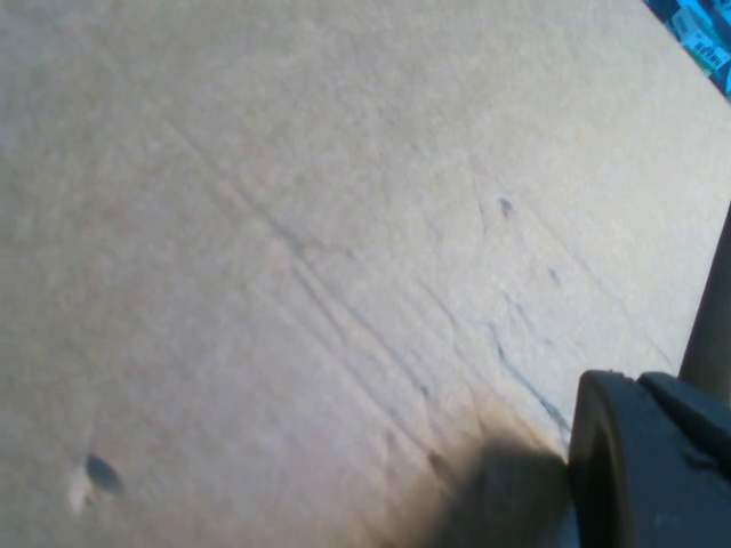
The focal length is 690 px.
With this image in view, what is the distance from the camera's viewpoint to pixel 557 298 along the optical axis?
0.13m

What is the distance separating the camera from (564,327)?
0.421 feet

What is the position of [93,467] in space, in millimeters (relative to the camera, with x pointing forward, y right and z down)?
(73, -28, 19)

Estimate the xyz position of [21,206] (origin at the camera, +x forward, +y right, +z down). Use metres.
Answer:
(0.080, -0.039, -0.009)

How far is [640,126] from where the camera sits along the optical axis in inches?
7.33

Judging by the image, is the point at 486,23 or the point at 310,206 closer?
the point at 310,206

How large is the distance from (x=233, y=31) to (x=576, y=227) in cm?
7.9

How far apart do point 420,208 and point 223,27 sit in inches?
1.73

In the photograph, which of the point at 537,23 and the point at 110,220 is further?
the point at 537,23

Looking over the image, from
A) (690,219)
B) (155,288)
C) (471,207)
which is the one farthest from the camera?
(690,219)

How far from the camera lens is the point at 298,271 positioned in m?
0.10

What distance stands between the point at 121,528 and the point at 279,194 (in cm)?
5.1

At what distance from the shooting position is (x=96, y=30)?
0.321 ft

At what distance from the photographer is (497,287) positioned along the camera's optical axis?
122 mm

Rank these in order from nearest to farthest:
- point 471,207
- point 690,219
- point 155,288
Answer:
point 155,288
point 471,207
point 690,219

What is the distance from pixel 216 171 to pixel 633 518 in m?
0.07

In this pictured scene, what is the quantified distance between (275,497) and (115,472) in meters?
0.02

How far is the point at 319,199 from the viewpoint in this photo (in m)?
0.11

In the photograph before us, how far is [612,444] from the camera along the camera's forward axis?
0.09 m

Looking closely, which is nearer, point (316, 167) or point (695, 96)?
point (316, 167)

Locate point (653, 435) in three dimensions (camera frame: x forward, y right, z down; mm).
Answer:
(93, 40, 20)

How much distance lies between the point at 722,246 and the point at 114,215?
0.16 metres

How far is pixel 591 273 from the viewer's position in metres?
0.14
